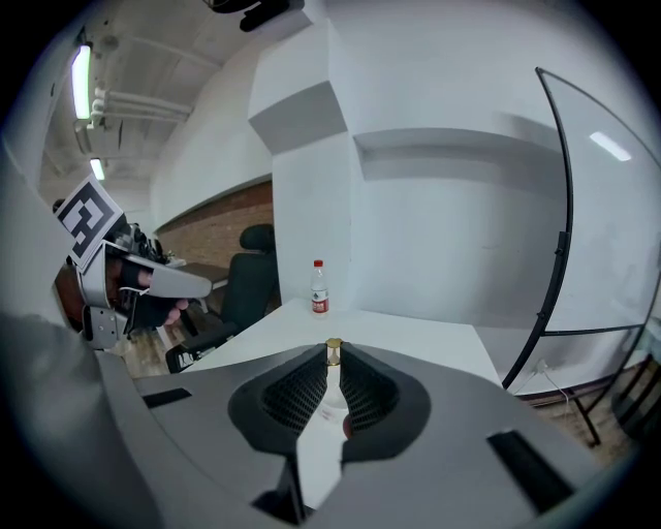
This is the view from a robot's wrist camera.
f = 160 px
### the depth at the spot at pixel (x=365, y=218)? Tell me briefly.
I'd estimate 69.2 centimeters.

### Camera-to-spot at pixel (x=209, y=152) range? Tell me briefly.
Maybe 91.6 centimeters.

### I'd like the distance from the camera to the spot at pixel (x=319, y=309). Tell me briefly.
54.2 centimeters from the camera.

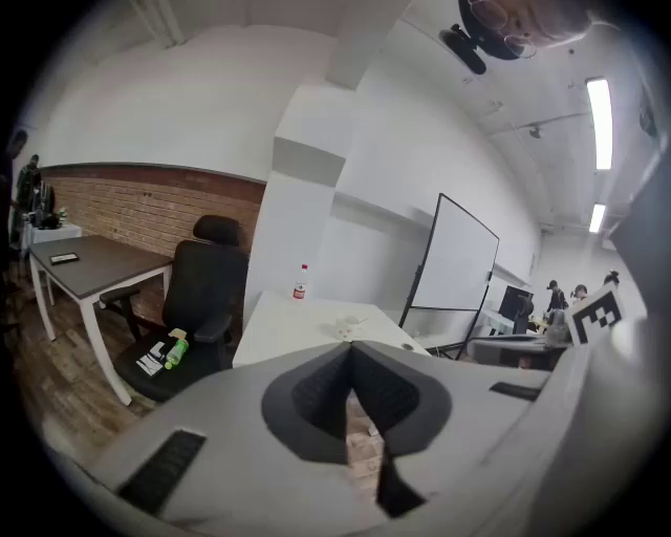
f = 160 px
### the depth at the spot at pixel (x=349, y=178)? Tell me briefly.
I'd estimate 93.3 centimeters.

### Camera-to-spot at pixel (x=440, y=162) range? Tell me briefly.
Maybe 111.0 centimeters.

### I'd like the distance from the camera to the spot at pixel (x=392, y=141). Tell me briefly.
95.5 centimeters from the camera.

